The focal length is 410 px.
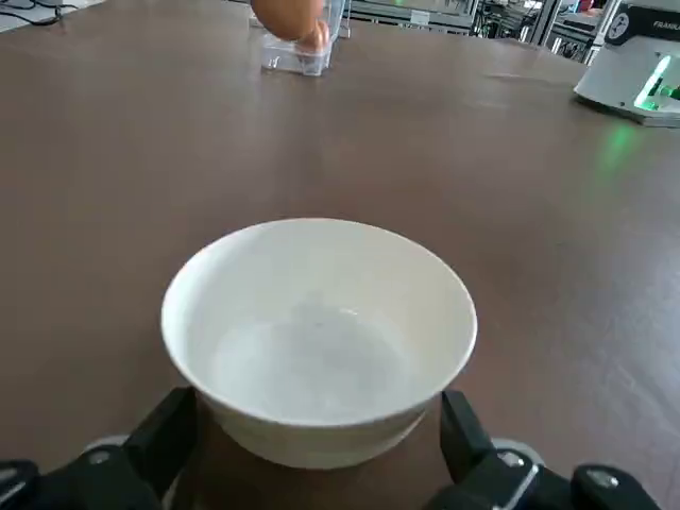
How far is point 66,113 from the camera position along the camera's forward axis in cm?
40.0

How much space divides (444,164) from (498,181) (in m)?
0.055

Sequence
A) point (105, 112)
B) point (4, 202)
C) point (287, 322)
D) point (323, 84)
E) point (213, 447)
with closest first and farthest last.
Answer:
point (213, 447), point (287, 322), point (4, 202), point (105, 112), point (323, 84)

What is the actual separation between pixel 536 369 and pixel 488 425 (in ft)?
0.162

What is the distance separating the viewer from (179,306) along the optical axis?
0.493ft

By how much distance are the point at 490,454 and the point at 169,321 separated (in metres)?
0.107

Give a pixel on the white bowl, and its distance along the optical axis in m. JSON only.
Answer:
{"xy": [318, 340], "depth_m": 0.191}

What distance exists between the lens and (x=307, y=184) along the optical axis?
13.52 inches

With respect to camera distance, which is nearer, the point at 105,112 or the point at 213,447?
the point at 213,447

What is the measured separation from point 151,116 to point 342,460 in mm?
407

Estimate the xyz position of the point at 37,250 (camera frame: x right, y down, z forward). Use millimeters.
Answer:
(-175, -6, 235)

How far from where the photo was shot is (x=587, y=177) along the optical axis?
439 millimetres

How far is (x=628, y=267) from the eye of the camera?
11.92 inches

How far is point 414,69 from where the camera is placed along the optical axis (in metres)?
0.765

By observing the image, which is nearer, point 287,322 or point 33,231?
point 287,322

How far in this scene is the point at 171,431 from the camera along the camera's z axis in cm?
12.0

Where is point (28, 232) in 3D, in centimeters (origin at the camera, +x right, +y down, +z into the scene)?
(-19.0, -1.7, 24.7)

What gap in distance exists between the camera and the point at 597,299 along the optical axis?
266 millimetres
